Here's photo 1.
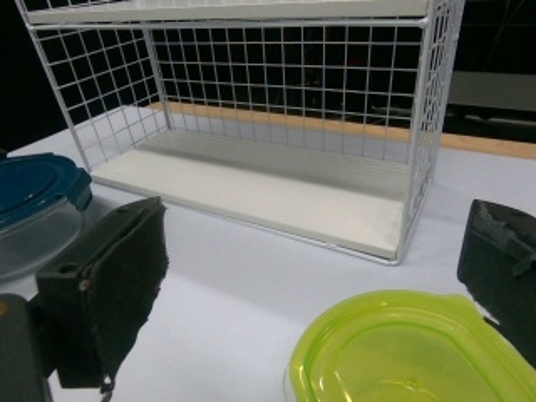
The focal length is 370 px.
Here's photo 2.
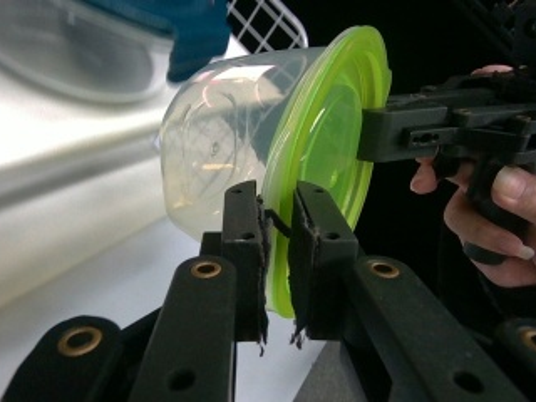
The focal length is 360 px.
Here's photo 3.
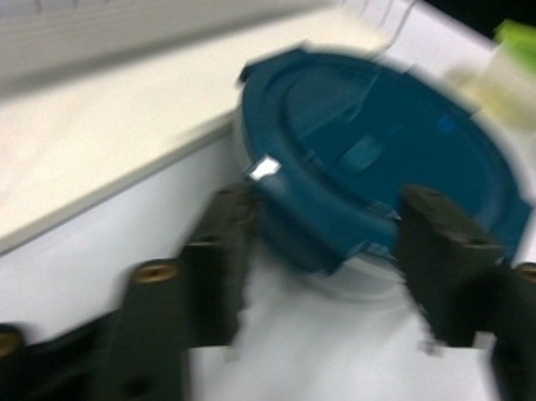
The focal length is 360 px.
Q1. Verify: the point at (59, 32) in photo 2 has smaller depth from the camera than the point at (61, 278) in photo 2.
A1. No

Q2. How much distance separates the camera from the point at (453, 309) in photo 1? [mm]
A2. Somewhere near 187 mm.

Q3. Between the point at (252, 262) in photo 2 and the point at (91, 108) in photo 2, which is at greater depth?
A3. I think the point at (91, 108) in photo 2.

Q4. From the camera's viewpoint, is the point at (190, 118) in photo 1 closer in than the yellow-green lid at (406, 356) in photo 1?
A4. No

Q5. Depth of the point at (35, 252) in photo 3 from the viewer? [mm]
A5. Estimated at 172 mm.

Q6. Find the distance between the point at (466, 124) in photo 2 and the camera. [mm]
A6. 174 mm from the camera.

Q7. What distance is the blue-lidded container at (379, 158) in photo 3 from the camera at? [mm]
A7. It's about 168 mm away.

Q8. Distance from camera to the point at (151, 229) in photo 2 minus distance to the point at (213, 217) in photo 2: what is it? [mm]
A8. by 245 mm

